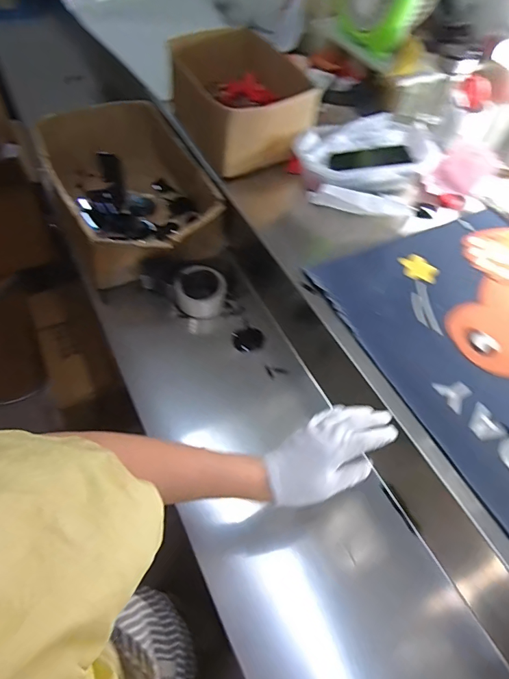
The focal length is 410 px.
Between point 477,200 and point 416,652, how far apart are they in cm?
90.1

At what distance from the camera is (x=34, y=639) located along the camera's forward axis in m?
0.134

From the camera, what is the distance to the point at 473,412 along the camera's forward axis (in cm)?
56.3

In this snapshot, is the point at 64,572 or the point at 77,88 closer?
the point at 64,572

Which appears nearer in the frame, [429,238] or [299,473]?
[299,473]

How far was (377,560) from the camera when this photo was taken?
0.920 m

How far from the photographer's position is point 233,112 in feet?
2.343

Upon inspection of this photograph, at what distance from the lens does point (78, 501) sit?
0.195 metres

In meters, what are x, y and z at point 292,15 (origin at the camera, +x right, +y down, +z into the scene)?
(0.108, -0.932, 1.194)

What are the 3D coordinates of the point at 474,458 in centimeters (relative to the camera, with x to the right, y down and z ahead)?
(27.9, 15.1, 53.2)

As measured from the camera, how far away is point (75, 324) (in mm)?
1107

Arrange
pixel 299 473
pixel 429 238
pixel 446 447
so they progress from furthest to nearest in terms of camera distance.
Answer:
pixel 429 238, pixel 446 447, pixel 299 473

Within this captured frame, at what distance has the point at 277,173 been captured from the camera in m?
0.892

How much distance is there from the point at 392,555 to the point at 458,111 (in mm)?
941

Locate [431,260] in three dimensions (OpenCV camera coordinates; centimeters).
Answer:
(31.1, -13.9, 73.4)

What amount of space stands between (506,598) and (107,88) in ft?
5.709

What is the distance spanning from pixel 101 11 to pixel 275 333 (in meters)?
1.114

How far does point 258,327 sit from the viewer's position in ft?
2.611

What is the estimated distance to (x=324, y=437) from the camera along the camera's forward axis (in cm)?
46.2

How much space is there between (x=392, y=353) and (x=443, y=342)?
0.264 feet

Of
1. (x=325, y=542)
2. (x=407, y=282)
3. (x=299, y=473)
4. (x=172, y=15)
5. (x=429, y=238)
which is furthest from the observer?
(x=172, y=15)

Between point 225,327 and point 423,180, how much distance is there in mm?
497

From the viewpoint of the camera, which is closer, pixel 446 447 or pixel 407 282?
pixel 446 447
